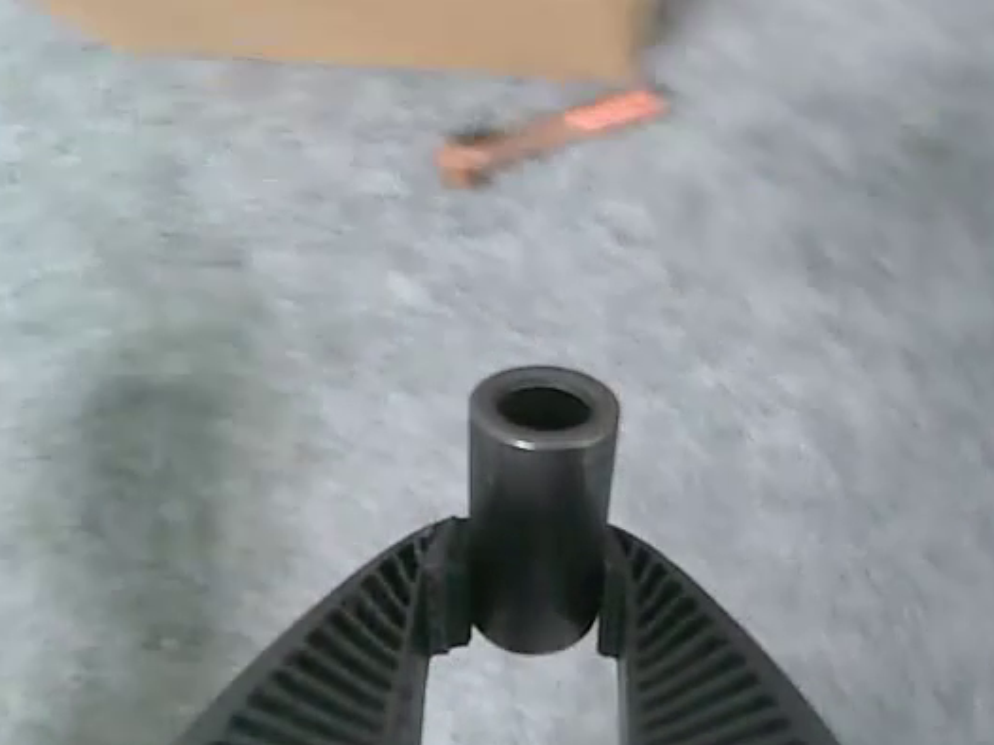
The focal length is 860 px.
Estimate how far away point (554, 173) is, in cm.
28.4
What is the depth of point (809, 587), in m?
0.28
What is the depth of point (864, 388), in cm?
27.5
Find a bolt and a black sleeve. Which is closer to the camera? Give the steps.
Bolt: at (556, 129), depth ~ 27.6 cm
Black sleeve: at (541, 494), depth ~ 10.9 cm
Depths: 10.9 < 27.6
Answer: black sleeve
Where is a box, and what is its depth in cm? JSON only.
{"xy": [341, 12], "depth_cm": 24.9}
